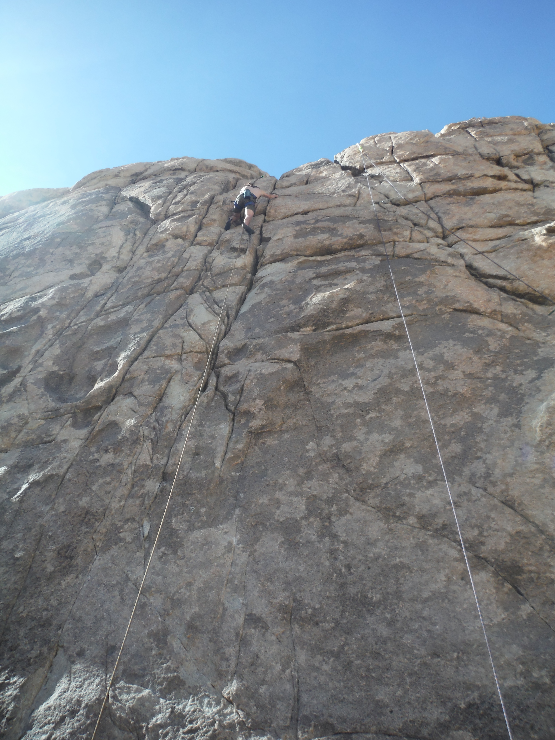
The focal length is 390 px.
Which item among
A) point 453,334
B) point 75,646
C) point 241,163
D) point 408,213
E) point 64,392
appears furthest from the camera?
point 241,163

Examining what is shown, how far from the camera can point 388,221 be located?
6.67 m

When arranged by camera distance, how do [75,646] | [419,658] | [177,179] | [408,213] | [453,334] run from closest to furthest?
[419,658] < [75,646] < [453,334] < [408,213] < [177,179]

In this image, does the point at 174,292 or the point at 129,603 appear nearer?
the point at 129,603

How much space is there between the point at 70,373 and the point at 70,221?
4.86 m

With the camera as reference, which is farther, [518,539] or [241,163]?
[241,163]

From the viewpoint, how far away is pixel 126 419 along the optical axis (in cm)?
493

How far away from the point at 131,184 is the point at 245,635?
11.7 metres

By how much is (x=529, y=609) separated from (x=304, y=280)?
475 centimetres

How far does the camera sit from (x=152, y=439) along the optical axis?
4.69 m

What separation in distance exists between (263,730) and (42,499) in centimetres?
321

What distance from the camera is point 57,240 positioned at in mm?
8445

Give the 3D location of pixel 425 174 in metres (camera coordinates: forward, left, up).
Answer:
(7.64, -2.92, 3.86)

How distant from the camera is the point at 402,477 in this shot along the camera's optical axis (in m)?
3.72

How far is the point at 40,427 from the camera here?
5.10 m

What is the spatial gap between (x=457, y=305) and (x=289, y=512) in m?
3.40

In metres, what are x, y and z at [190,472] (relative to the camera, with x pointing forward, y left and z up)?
(4.29, 0.96, -1.14)

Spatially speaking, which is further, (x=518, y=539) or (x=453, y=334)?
(x=453, y=334)

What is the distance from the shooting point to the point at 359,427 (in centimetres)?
421

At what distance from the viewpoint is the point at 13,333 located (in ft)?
21.0

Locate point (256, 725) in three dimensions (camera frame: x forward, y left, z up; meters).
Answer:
(2.78, 0.15, -2.55)

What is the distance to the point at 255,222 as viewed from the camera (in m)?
8.11

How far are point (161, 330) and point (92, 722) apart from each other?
14.7 ft
